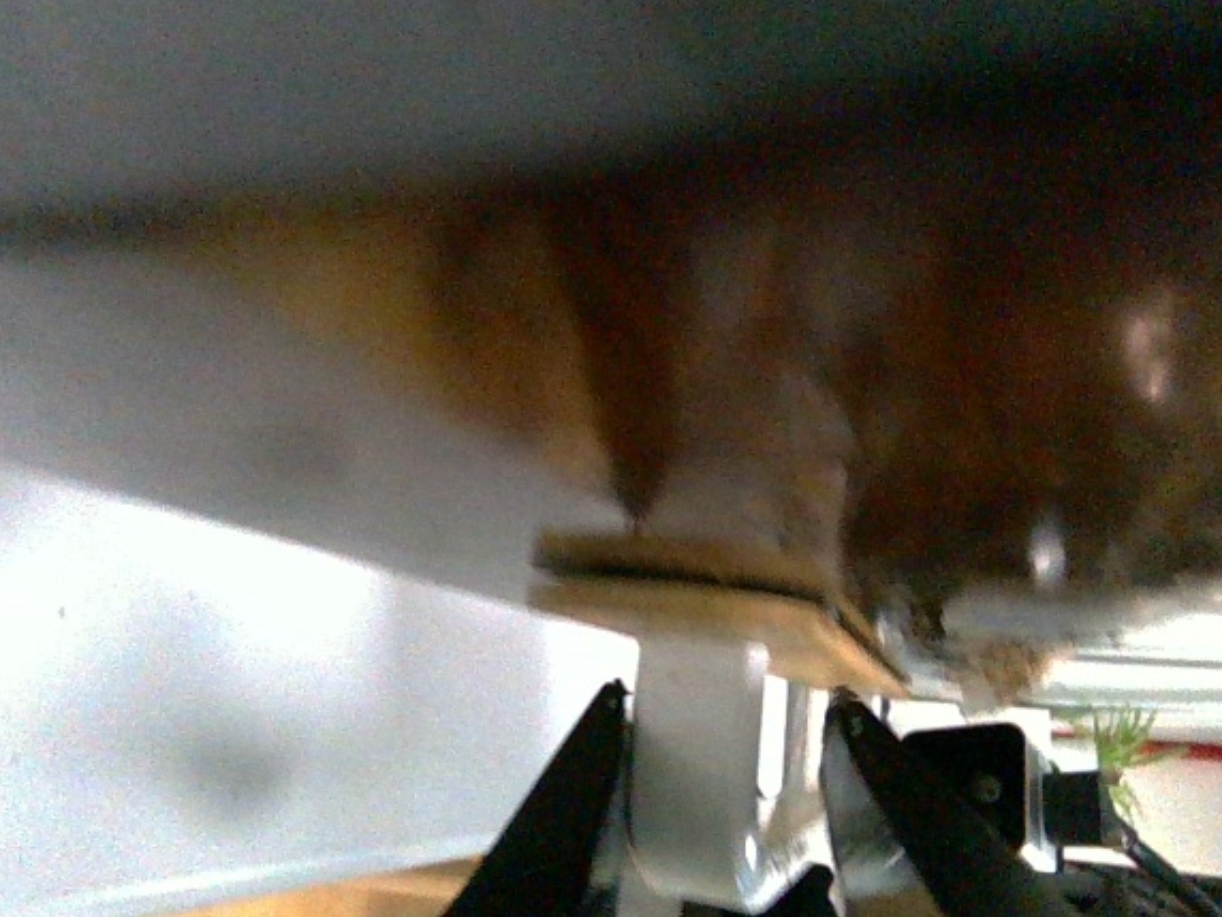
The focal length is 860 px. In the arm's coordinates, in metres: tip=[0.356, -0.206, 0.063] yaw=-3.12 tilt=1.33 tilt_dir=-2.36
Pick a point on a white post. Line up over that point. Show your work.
White post: pixel (701, 759)
Where the gripper would land: (708, 694)
Gap right in the image ≈ -0.017 m
Gap up in the image ≈ -0.007 m
Image right, in the arm's axes = (cos(yaw), sin(yaw)) = (cos(-3.12), sin(-3.12)) = (-1.000, -0.022)
Image up, in the arm's axes = (-sin(yaw), cos(yaw)) = (0.022, -1.000)
Move = gap right × image right + gap up × image up = -0.017 × (-1.000, -0.022) + (-0.007) × (0.022, -1.000) = (0.017, 0.007) m
Goal = tip + move = (0.356, -0.206) + (0.017, 0.007) = (0.373, -0.199) m
Distance to move = √(0.017² + 0.007²) = 0.018 m
Lined up before the move (within 0.02 m)? 0.018 < 0.02, so yes
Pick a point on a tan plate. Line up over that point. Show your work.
Tan plate: pixel (701, 597)
Where the gripper would land: (708, 694)
Gap right in the image ≈ -0.020 m
Gap up in the image ≈ 0.009 m
Image right, in the arm's axes = (cos(yaw), sin(yaw)) = (cos(-3.12), sin(-3.12)) = (-1.000, -0.022)
Image up, in the arm's axes = (-sin(yaw), cos(yaw)) = (0.022, -1.000)
Move = gap right × image right + gap up × image up = -0.020 × (-1.000, -0.022) + 0.009 × (0.022, -1.000) = (0.020, -0.009) m
Goal = tip + move = (0.356, -0.206) + (0.020, -0.009) = (0.376, -0.215) m
Distance to move = √(0.020² + (-0.009)²) = 0.022 m
Lined up before the move (within 0.02 m)? 0.022 ≥ 0.02, so no
